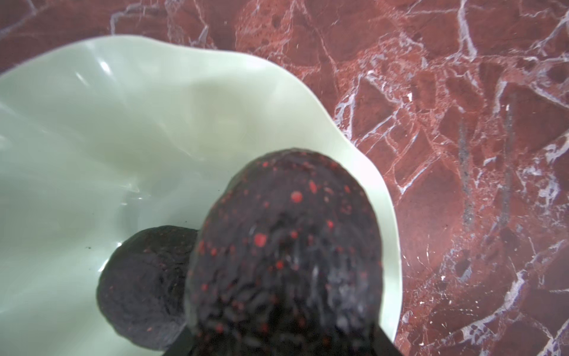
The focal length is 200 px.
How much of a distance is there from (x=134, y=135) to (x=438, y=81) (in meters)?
0.234

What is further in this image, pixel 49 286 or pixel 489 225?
pixel 489 225

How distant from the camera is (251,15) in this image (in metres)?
0.149

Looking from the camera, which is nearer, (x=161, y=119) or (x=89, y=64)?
(x=89, y=64)

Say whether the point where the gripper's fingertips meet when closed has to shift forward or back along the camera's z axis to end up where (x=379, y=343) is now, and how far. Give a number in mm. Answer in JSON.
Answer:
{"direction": "back", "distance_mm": 35}

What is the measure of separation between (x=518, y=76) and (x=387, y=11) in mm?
142

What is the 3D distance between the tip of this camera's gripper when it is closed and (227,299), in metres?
0.041

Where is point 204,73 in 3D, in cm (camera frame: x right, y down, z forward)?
(-3.7, -4.5, 9.4)

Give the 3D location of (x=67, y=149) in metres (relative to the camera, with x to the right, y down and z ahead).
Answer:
(-0.107, -0.013, 0.099)

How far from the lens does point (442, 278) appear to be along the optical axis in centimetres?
18.7

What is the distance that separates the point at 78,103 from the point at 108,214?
2.73 inches

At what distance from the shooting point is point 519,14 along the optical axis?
183 mm

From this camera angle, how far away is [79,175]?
0.357 ft

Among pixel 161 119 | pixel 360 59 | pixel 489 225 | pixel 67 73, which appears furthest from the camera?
pixel 489 225

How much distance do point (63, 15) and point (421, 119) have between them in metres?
0.274

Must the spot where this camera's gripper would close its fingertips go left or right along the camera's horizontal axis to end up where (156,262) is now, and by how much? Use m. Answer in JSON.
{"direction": "left", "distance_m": 0.061}

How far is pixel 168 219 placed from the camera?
0.139m

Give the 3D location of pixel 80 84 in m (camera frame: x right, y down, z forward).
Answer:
(-0.087, -0.037, 0.085)

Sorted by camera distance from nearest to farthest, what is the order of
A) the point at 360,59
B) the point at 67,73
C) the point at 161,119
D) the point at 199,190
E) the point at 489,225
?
1. the point at 67,73
2. the point at 161,119
3. the point at 199,190
4. the point at 360,59
5. the point at 489,225

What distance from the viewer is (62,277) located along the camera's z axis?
0.115 meters

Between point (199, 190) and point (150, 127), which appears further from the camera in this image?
point (199, 190)

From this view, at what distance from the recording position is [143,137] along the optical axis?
0.112 meters

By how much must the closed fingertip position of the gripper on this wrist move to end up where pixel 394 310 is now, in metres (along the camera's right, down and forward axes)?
(0.063, 0.018, 0.017)

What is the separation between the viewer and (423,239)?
182mm

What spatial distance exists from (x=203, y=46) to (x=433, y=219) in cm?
23.5

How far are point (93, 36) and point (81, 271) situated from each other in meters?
0.143

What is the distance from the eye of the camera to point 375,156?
170 millimetres
